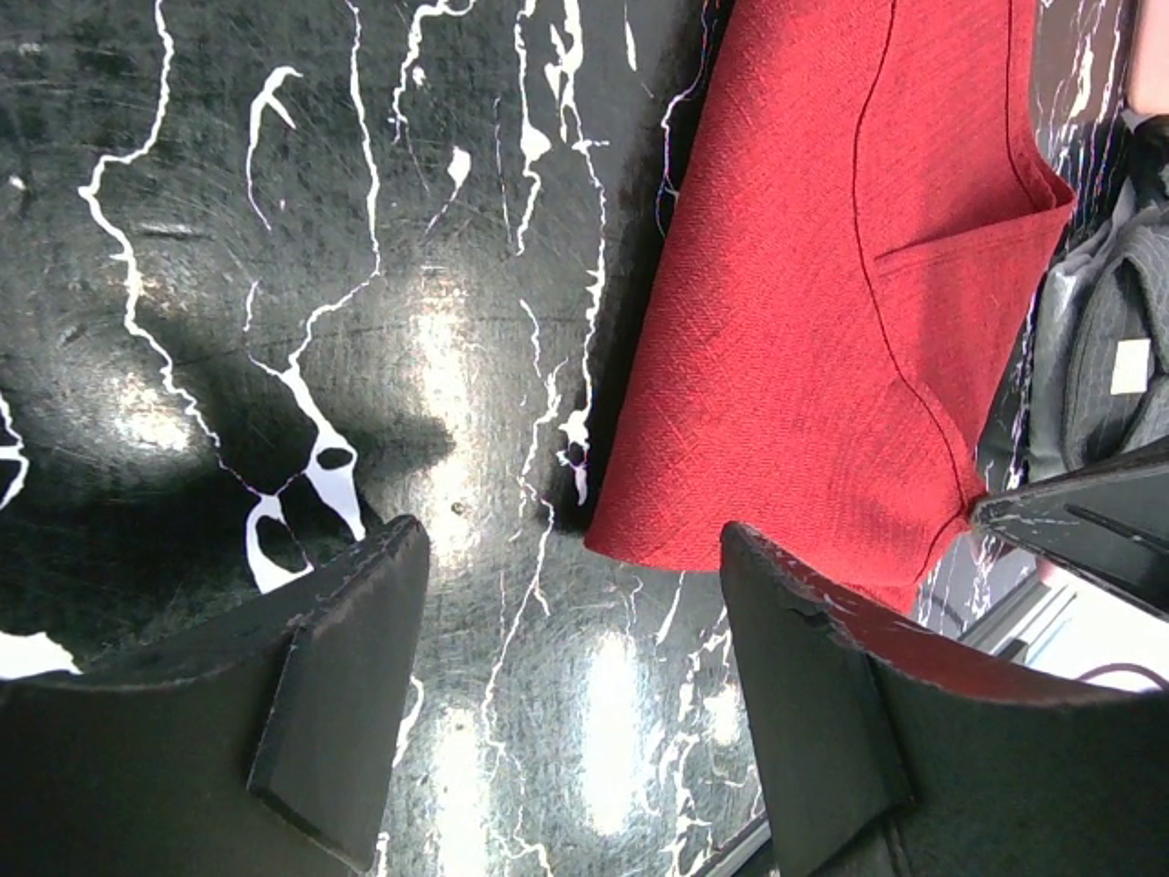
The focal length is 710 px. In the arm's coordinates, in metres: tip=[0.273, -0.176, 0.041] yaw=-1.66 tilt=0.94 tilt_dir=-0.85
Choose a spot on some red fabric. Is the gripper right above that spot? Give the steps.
Red fabric: at (870, 218)
Going straight down, the gripper lands at: (484, 500)
Error right in the image ~ 0.156 m
Error up in the image ~ 0.074 m
Image right, in the arm's axes = (cos(yaw), sin(yaw)) = (cos(-1.66), sin(-1.66)) = (-0.089, -0.996)
Image up, in the arm's axes = (-sin(yaw), cos(yaw)) = (0.996, -0.089)
Move = error right * image right + error up * image up = 0.156 * (-0.089, -0.996) + 0.074 * (0.996, -0.089) = (0.060, -0.162) m
Target = tip + move = (0.273, -0.176) + (0.060, -0.162) = (0.333, -0.338) m
Length of the move = sqrt(0.060**2 + (-0.162)**2) = 0.173 m
Lined up (within 0.02 m)? 0.173 >= 0.02, so no
